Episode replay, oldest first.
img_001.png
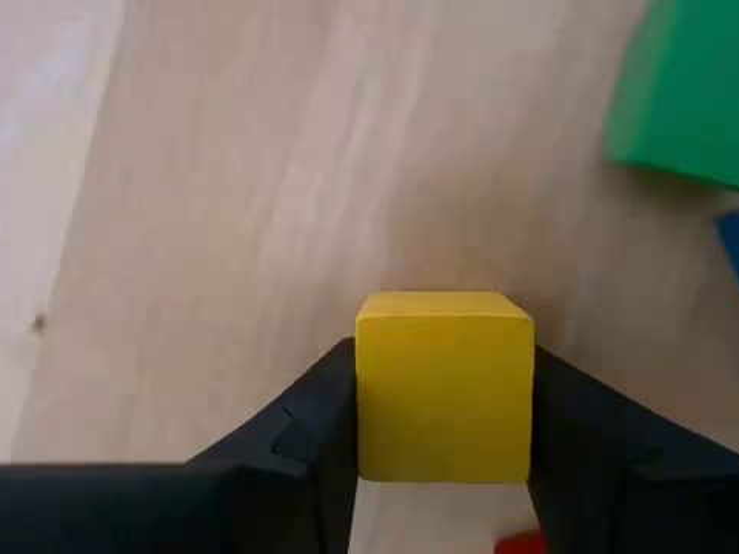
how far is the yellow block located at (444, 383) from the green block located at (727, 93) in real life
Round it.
7 cm
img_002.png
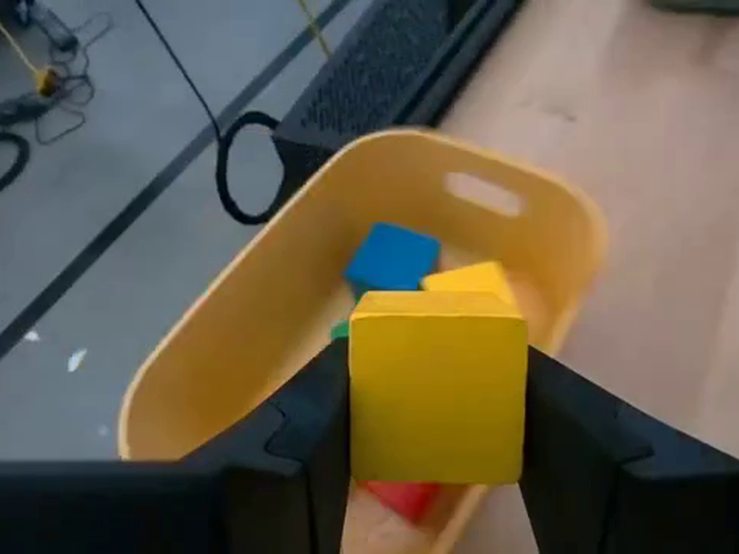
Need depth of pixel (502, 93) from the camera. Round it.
28 cm
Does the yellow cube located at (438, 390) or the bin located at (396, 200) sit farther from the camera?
the bin
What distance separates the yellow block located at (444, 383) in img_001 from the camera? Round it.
8 cm
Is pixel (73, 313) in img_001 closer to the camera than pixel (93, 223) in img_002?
yes
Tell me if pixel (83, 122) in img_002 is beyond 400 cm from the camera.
no
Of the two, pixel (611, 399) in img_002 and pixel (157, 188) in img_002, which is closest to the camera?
pixel (611, 399) in img_002
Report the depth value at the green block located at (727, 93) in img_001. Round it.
8 cm
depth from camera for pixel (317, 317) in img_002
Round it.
21 cm
